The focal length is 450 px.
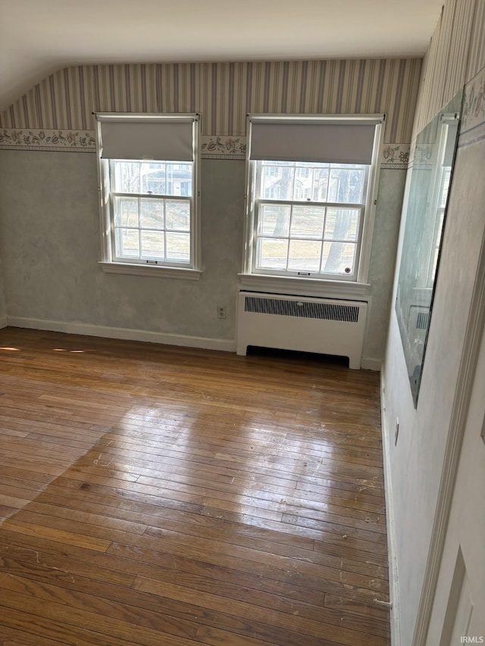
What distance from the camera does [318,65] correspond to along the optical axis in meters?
3.64

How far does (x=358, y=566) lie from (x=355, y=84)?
3.43 metres

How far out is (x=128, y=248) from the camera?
4.52 meters

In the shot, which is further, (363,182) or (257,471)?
(363,182)

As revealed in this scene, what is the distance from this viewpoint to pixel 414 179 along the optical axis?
2.84 meters

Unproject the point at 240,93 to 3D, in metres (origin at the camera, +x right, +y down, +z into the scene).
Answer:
(-0.02, -1.95, 3.84)

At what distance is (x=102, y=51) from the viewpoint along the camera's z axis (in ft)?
11.8

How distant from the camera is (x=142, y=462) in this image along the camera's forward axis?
8.73 feet

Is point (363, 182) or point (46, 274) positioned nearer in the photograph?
point (363, 182)

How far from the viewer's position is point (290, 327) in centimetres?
421

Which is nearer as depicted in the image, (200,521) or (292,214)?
(200,521)

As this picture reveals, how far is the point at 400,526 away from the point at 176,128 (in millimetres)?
3565

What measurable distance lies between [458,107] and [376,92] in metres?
2.32

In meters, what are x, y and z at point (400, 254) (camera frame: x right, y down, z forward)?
(1.18, -0.52, 3.38)

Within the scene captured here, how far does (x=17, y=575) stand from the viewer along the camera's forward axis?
188cm

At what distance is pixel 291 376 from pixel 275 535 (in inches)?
74.7

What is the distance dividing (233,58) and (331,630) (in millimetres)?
3886

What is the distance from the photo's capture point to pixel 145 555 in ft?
6.57

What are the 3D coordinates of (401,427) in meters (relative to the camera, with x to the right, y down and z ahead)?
(0.79, 0.52, 2.26)

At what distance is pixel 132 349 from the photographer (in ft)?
14.6

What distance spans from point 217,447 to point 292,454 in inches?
18.3

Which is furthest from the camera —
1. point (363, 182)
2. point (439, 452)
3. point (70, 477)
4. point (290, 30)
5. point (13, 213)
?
point (13, 213)

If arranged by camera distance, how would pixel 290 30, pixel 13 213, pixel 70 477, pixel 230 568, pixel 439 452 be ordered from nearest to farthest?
pixel 439 452, pixel 230 568, pixel 70 477, pixel 290 30, pixel 13 213
